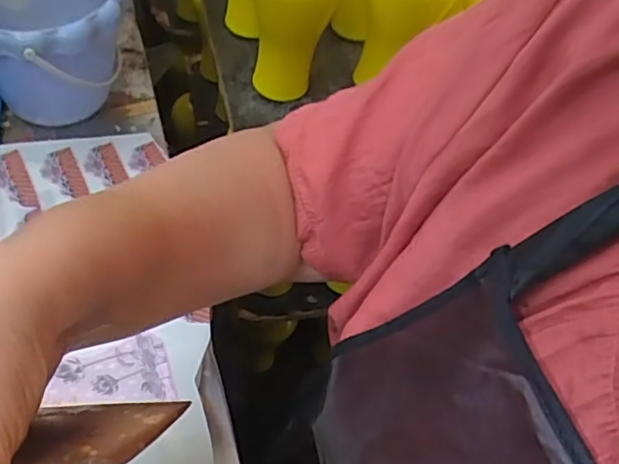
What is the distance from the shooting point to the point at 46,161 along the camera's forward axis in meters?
0.537

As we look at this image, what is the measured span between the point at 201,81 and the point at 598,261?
1040 mm

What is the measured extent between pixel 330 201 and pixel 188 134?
3.278ft

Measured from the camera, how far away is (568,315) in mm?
227

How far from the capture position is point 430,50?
29.7 centimetres

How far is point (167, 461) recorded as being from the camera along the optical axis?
37.5 cm

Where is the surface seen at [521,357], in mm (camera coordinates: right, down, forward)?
(75, 47, 223)

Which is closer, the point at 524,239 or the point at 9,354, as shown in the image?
the point at 9,354

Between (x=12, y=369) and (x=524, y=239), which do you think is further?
(x=524, y=239)

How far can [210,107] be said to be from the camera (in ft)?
4.027

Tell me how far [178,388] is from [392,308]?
19.4 cm

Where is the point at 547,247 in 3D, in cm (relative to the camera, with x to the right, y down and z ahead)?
(8.4, 0.8, 23.1)

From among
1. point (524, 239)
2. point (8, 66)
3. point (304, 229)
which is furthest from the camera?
point (8, 66)

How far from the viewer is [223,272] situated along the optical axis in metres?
0.309

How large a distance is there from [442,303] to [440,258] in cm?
2.0

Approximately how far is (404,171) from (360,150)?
3.3 centimetres

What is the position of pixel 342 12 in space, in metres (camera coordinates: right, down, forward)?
(0.032, -0.248, 0.759)

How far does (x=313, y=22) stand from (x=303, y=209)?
1.468 feet

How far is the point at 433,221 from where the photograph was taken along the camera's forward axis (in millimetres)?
273

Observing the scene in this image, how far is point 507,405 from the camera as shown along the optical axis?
22.4 centimetres

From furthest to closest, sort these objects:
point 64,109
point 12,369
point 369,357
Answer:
point 64,109
point 369,357
point 12,369

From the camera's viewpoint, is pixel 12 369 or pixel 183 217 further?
pixel 183 217

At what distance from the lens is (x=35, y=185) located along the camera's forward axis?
1.728ft
